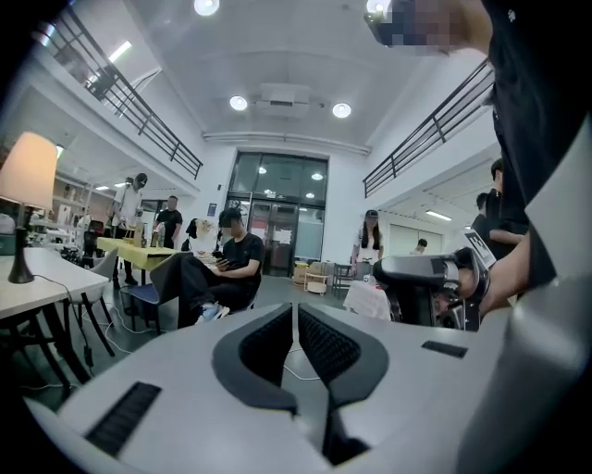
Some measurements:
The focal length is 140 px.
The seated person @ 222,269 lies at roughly 1.1 metres from the camera.
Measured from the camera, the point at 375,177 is 4.0 metres away.
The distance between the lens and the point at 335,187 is 4.5 metres.
